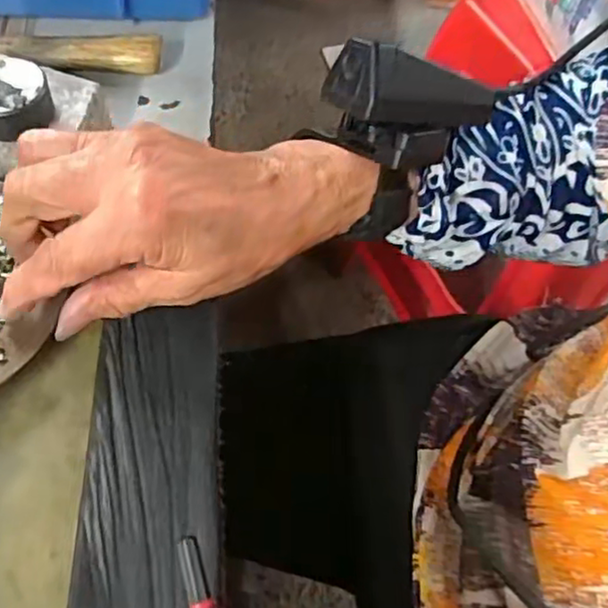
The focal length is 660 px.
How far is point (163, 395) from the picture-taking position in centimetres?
26.6

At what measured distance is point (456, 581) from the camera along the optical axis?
0.351 metres

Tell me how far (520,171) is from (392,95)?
99 mm

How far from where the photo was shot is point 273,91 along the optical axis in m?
1.307

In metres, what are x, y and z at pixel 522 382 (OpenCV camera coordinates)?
(0.116, 0.040, 0.395)

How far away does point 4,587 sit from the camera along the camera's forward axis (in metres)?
0.234

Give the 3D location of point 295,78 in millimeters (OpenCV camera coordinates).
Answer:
(-19, -466, 1327)

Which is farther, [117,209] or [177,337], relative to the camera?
[177,337]

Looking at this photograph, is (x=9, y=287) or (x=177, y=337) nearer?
(x=9, y=287)

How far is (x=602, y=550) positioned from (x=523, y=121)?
19.1 centimetres

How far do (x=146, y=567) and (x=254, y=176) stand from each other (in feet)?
0.488

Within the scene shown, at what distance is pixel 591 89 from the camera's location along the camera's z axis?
34.3 cm

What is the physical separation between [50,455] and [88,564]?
0.150ft

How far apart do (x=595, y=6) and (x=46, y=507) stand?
0.519 metres

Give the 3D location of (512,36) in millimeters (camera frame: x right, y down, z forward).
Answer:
(189, -250, 625)

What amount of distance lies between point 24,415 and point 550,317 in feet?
1.118

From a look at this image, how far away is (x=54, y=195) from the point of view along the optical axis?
9.21 inches

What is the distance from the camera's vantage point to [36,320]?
262mm

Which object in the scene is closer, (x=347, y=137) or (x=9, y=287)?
(x=9, y=287)

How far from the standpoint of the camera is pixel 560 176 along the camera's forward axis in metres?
0.345

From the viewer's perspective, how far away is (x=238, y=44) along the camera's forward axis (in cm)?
136.2
